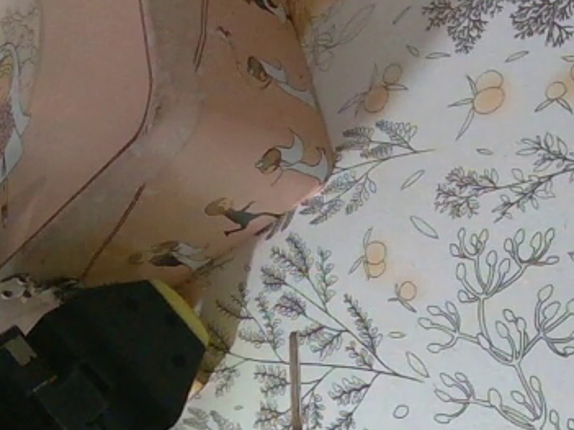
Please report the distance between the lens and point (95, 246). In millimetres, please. Roughly 240 millimetres.
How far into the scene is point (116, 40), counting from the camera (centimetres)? Roughly 20.7 centimetres from the viewpoint.
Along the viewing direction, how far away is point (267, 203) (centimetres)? Close to 25.6 centimetres.
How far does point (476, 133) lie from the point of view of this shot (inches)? It's 8.6 inches away.
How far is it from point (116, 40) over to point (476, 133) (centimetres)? Best guess: 12.2 centimetres.
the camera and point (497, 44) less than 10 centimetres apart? nope
